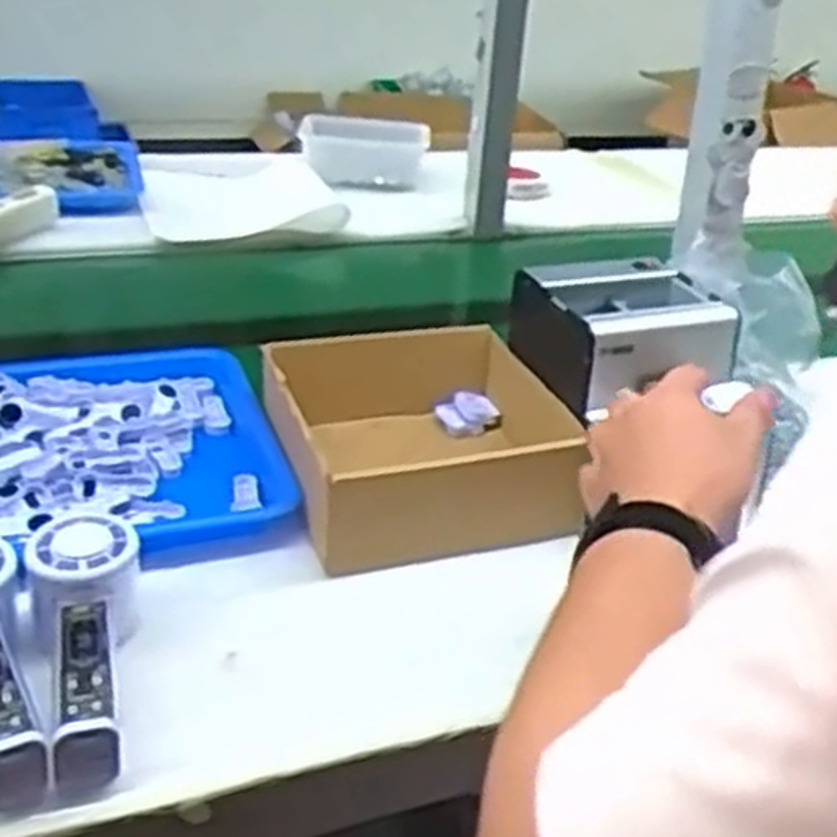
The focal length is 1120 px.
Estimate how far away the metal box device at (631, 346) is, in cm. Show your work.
Endpoints: (506, 341), (737, 341)
Real span: about 17.6 cm
Span in pixels = 737 - 506 = 231 px
Distance from the camera = focal length * real span / span in pixels = 1120 * 17.6 / 231 = 85.3 cm
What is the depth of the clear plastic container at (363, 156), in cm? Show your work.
Endpoints: (297, 135), (429, 147)
Real span: about 17.8 cm
Span in pixels = sqrt((429 - 297)^2 + (147 - 135)^2) = 133 px
Distance from the camera = focal length * real span / span in pixels = 1120 * 17.8 / 133 = 149.9 cm
